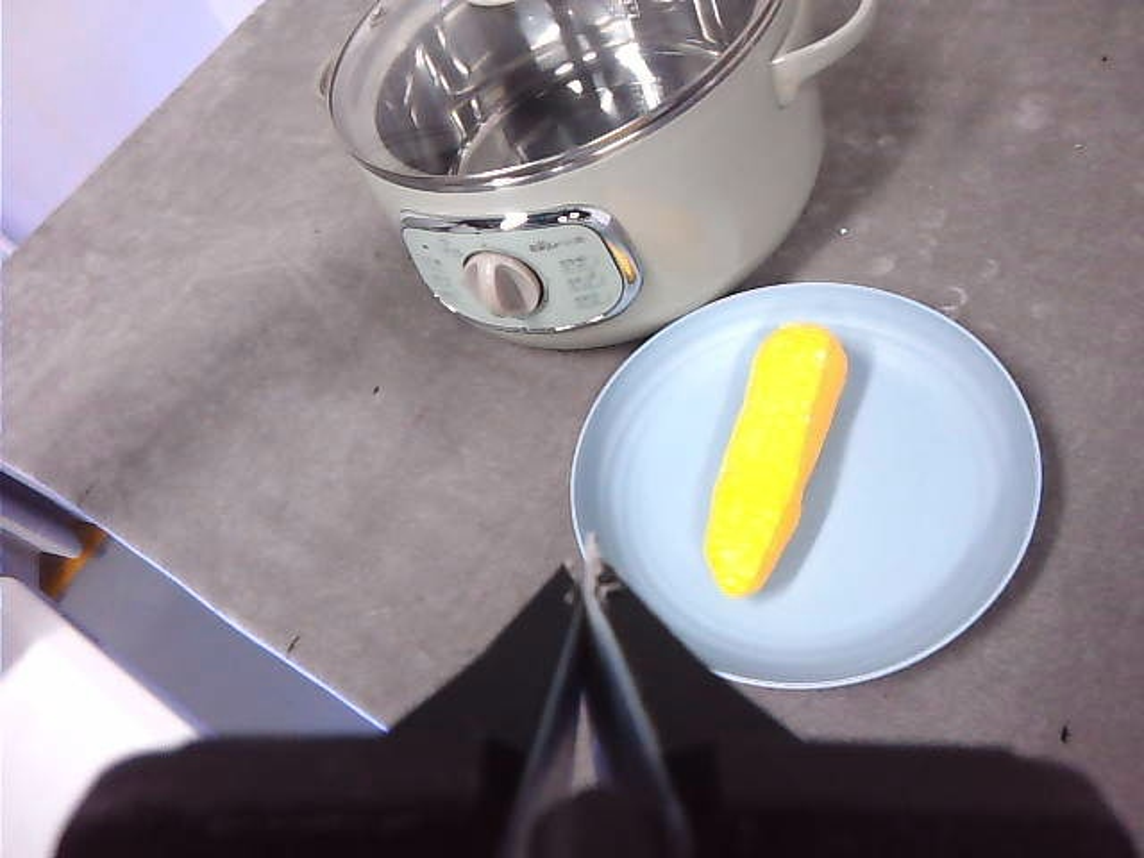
If the light-blue plate at (923, 492) were slid straight up to the top edge of the photo, would it still be in the left half?
[1] no
[2] yes
Answer:
[1] no
If a hook dragged the glossy yellow corn cob horizontally until it lined up with the picture's centre, would it move left or right?
[1] left
[2] right
Answer:
[1] left
After a vertical flip of this frame, where would the glossy yellow corn cob appear: left or right?
[1] left
[2] right
Answer:
[2] right
